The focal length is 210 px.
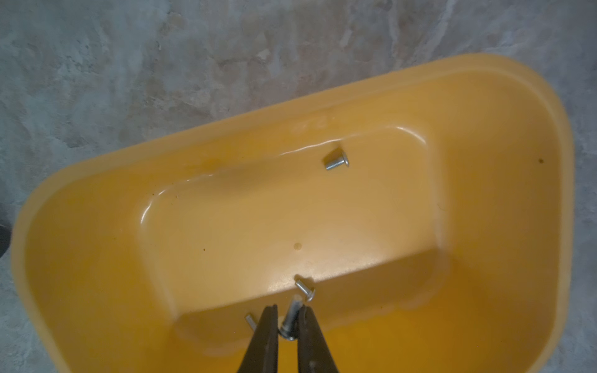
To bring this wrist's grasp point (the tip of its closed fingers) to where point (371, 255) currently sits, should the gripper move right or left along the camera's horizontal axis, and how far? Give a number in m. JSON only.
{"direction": "right", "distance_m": 0.058}

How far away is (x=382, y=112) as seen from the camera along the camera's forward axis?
0.407 feet

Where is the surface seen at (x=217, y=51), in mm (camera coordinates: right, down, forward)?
(-45, -80, 126)

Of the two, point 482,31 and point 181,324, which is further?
point 181,324

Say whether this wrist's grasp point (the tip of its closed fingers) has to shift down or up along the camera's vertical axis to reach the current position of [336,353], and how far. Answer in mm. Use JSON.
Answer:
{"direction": "down", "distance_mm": 58}

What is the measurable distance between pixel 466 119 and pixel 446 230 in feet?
0.244

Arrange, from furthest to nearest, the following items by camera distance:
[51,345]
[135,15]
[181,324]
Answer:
1. [181,324]
2. [135,15]
3. [51,345]

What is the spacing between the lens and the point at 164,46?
125 millimetres

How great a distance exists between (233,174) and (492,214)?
15.5 centimetres

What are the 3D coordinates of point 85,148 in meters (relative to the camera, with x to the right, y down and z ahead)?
(-0.136, -0.028, 0.138)

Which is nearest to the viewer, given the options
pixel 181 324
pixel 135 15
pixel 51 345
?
pixel 51 345

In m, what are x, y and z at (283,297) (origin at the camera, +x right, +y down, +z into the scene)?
(-0.007, 0.074, 0.158)

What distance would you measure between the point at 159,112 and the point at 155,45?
0.036 m

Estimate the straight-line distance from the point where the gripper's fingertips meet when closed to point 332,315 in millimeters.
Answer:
85

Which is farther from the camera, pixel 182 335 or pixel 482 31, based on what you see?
pixel 182 335

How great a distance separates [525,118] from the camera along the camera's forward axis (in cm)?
8.7

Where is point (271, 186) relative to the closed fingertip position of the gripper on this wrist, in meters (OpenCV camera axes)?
(-0.014, -0.055, 0.043)

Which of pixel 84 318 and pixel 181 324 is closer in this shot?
pixel 84 318

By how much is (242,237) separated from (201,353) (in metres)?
0.099

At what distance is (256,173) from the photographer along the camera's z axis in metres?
0.135

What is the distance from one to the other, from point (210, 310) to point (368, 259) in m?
0.125

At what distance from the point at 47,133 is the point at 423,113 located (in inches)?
9.37

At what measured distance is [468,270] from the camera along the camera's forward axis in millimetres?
144

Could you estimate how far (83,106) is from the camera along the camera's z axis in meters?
0.132

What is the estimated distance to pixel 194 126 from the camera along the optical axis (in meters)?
0.135

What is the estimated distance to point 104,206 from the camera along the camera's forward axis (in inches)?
4.50

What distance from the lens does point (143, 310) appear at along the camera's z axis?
0.469 feet
